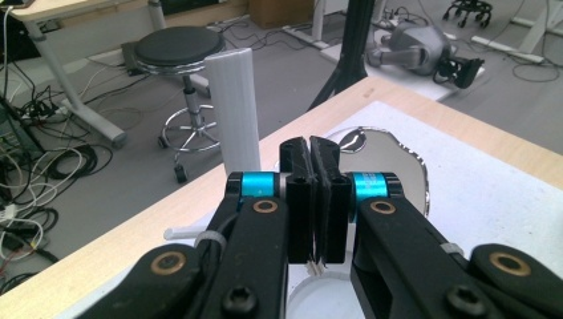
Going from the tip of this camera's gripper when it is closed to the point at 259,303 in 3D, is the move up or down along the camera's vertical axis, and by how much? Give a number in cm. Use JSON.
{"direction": "down", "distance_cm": 1.6}

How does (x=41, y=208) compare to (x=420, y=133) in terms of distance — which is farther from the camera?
(x=41, y=208)

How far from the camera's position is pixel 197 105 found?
3.939 ft

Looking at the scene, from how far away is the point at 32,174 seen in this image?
123.5cm

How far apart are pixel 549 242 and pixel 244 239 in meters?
0.437

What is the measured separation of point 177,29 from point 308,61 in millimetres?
1110

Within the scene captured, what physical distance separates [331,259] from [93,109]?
73.48 inches

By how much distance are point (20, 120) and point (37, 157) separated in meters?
0.178

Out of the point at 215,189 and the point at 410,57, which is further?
the point at 410,57

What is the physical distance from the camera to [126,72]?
1.885 meters

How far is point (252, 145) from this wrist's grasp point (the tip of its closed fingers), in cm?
4.4

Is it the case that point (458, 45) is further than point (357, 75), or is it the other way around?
point (458, 45)

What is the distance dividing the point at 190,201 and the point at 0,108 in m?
1.272

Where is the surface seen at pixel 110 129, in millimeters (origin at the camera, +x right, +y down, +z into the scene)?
(-815, -143, 1367)

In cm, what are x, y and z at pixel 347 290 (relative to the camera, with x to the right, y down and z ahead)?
(6.8, 13.6, 30.0)

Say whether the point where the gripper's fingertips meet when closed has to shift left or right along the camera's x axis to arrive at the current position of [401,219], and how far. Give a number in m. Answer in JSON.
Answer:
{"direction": "right", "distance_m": 0.019}

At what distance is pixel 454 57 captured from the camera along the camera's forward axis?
1.666 metres

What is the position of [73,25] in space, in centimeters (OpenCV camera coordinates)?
(-96.9, -62.2, 133.1)

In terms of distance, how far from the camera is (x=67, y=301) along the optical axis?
29.0 centimetres

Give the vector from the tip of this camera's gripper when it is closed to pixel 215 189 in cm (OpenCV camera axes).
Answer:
(-10.2, 3.4, 28.9)

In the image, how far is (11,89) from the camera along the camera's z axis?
5.684 ft

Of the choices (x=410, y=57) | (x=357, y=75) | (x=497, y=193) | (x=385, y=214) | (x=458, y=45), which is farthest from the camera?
(x=458, y=45)

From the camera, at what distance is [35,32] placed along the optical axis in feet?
3.935

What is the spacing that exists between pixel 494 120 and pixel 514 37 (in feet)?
4.189

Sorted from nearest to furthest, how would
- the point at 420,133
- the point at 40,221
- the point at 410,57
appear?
the point at 420,133, the point at 40,221, the point at 410,57

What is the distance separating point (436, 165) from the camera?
43.0cm

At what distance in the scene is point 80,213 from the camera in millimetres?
1119
